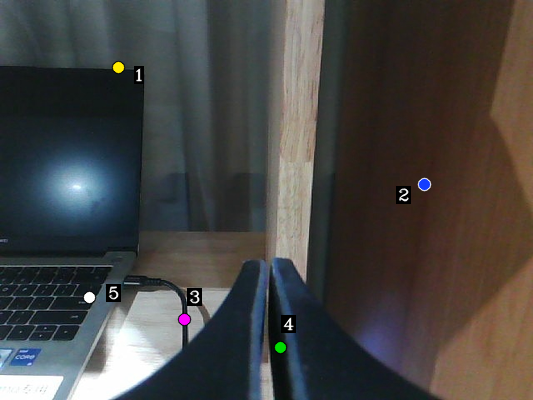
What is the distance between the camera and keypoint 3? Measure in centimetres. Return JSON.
{"estimate_cm": 40.3}
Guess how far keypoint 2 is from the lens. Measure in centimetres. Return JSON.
{"estimate_cm": 39.0}
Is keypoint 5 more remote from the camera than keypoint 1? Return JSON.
{"estimate": false}
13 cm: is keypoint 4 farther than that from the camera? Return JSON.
{"estimate": false}
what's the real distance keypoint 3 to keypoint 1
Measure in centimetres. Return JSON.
{"estimate_cm": 34.8}
